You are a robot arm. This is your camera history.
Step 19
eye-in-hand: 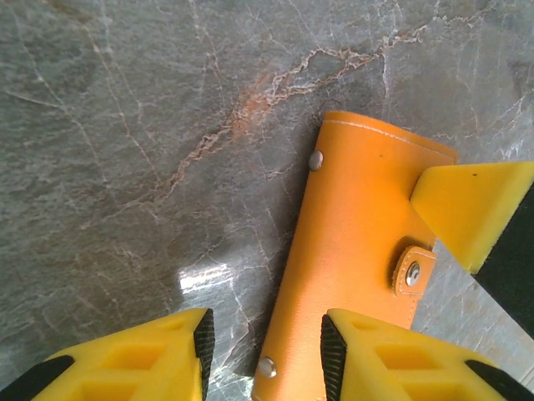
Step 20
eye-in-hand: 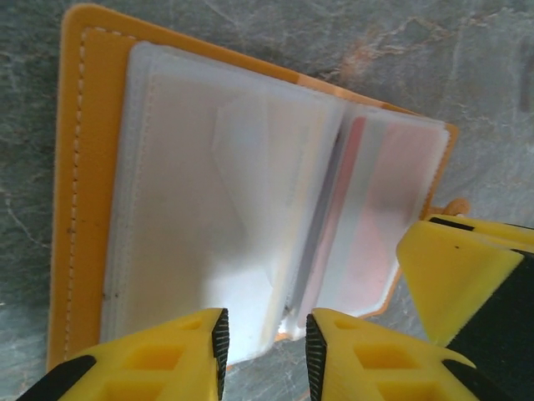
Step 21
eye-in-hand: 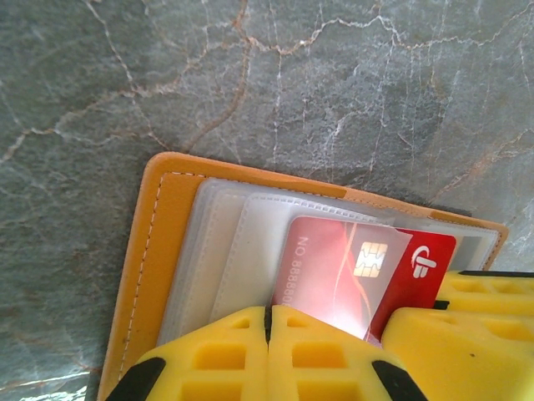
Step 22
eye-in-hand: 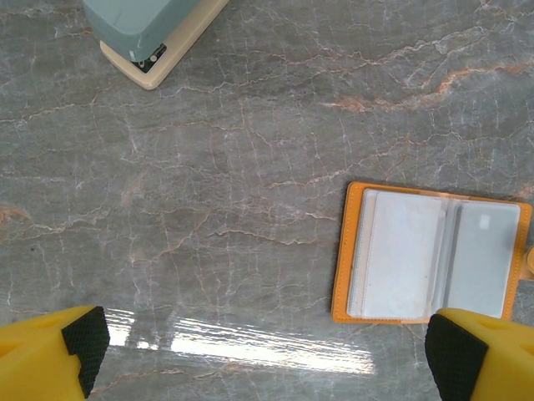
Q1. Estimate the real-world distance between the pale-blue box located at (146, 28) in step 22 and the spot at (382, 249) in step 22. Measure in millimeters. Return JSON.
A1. {"value_mm": 202}

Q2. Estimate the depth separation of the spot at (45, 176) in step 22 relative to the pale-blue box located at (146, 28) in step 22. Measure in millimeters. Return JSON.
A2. {"value_mm": 56}

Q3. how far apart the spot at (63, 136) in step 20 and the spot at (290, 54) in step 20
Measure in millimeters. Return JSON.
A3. {"value_mm": 65}

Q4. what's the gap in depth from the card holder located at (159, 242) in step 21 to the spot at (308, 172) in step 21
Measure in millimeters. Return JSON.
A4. {"value_mm": 20}

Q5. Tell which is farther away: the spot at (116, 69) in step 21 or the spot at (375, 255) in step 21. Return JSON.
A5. {"value": "spot at (375, 255) in step 21"}

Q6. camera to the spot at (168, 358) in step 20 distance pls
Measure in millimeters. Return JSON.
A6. {"value_mm": 72}

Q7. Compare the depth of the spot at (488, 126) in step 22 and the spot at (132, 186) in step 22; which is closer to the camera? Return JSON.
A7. {"value": "spot at (132, 186) in step 22"}

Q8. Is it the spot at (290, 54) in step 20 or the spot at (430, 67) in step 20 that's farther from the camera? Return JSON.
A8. {"value": "spot at (430, 67) in step 20"}

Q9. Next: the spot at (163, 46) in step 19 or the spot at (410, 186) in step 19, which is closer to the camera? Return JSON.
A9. {"value": "spot at (163, 46) in step 19"}

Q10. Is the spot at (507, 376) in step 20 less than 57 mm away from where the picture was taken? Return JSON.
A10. {"value": false}

